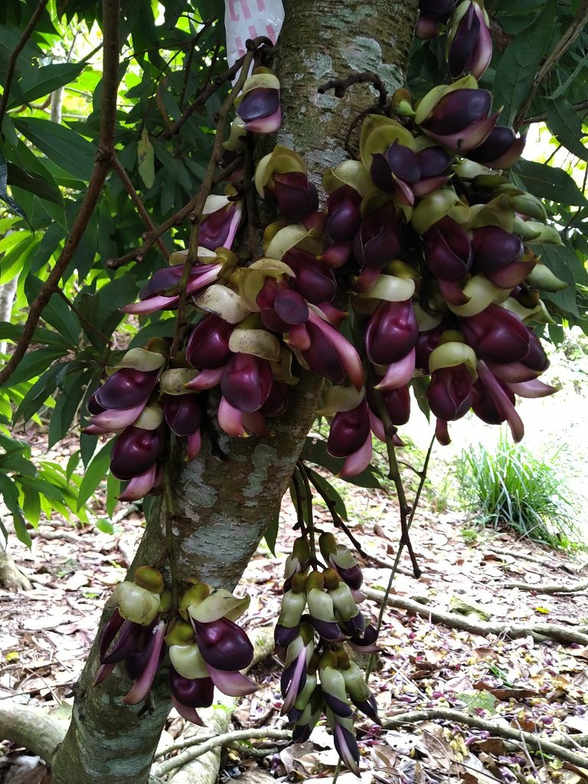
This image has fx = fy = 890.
The longest measurement of the flower cluster seen at (325,646) is around 189 mm.
In the depth comparison of the exposed tree root seen at (215,746) and the flower cluster seen at (325,646), the closer one is the flower cluster.
The green leaf seen at (336,463) is at a depth of 781 mm.
The span of the flower cluster seen at (325,646) from edge to edge is 76 mm.
